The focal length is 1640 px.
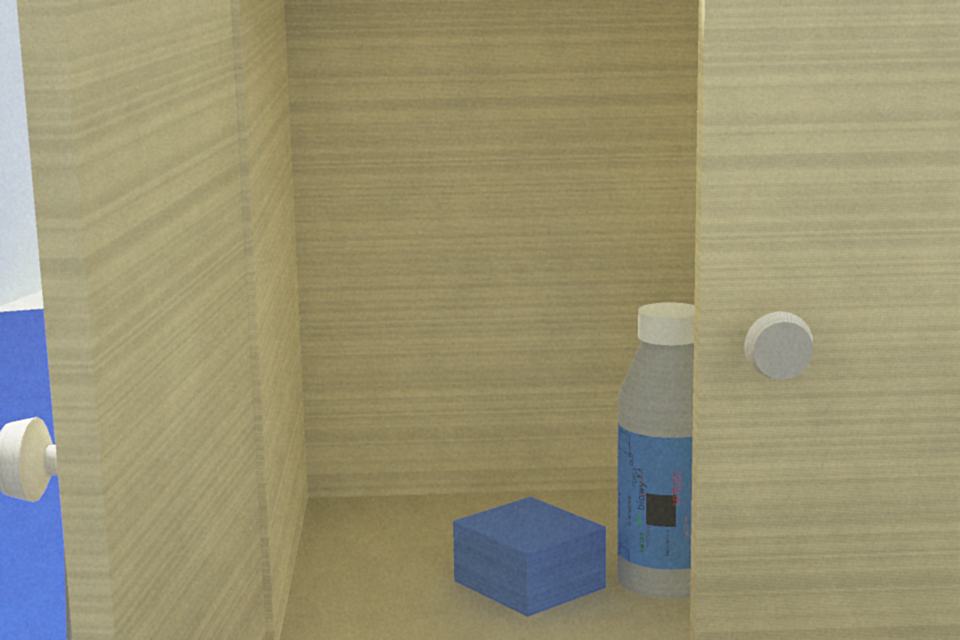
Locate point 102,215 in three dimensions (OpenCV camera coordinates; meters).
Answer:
(-0.117, -0.032, 0.507)

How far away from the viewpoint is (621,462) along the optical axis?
78.1 centimetres

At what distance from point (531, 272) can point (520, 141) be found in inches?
2.83

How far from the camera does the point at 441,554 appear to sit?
2.750 feet

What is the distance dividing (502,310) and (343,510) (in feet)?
0.461

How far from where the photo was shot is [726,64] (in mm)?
651

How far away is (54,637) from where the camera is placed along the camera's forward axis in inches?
113.70

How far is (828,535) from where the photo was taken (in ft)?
2.305

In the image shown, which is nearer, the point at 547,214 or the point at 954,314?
the point at 954,314

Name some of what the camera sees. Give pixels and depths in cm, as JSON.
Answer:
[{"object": "block", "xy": [529, 555], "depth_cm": 75.7}]

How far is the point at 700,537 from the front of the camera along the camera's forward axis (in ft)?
2.300

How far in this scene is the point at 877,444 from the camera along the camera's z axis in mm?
693

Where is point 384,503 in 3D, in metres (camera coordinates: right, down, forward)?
(-0.053, 0.102, 0.911)

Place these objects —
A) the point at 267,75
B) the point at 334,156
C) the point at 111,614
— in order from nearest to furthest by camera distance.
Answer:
1. the point at 111,614
2. the point at 267,75
3. the point at 334,156

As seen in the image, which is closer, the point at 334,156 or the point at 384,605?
the point at 384,605

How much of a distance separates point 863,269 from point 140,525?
0.312m

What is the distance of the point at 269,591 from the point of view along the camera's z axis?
0.717m

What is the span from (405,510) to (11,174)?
15.347 ft
